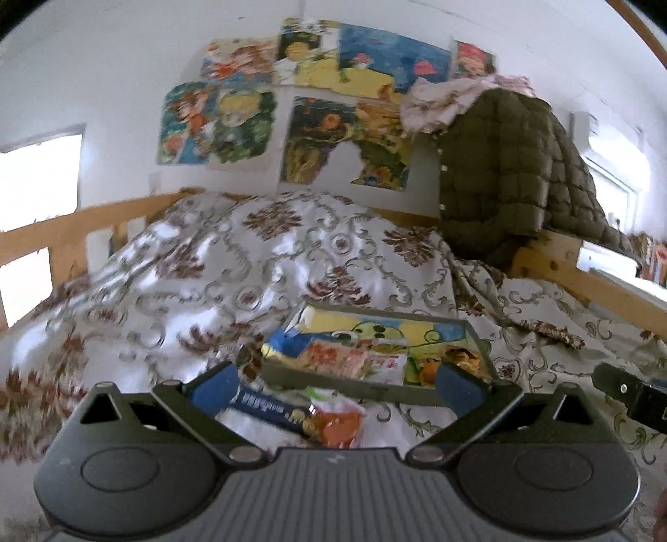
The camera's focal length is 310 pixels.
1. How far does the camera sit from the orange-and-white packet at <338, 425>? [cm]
Looks like 32.4 cm.
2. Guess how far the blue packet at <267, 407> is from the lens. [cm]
Around 34.2 cm.
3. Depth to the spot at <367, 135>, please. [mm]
1156 mm from the camera.
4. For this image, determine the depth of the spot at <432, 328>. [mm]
The camera is 607 mm from the spot at <432, 328>.
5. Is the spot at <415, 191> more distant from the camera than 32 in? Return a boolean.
True
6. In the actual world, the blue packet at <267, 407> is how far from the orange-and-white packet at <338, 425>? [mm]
The distance is about 87 mm.
